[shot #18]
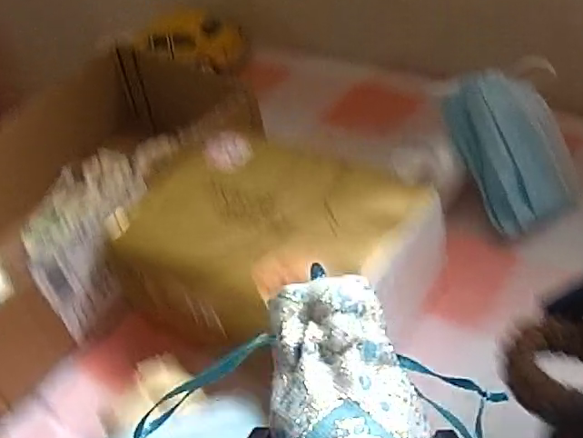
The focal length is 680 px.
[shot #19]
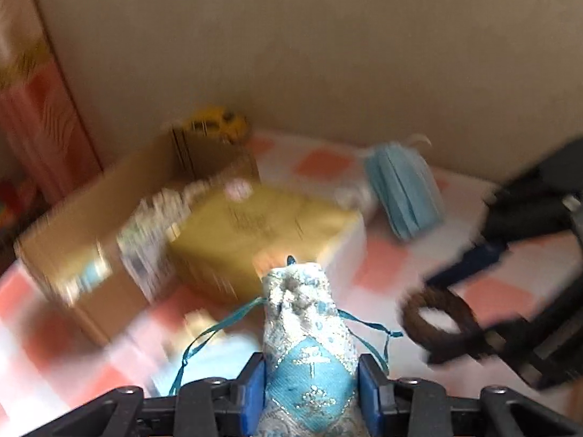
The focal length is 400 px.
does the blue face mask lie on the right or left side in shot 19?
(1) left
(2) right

(2)

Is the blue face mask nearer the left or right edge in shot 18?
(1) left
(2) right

(2)

